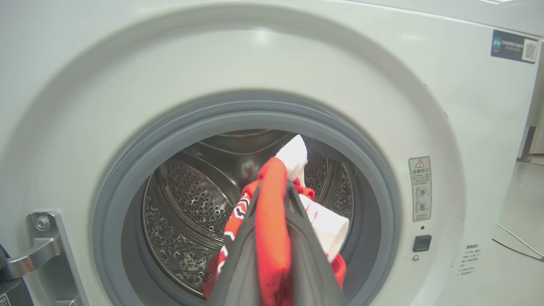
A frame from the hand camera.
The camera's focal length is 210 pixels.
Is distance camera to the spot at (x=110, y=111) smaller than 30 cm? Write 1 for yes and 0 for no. 1
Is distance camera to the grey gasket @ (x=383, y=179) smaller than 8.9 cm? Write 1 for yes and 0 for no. 0
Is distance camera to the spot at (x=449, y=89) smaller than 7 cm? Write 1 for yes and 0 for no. 0
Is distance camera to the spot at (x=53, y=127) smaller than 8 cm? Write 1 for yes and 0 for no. 0
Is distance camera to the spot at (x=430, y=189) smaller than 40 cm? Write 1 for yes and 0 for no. 1
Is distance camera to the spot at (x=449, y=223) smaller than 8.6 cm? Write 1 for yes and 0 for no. 0
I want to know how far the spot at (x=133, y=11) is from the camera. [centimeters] 12.4 cm.
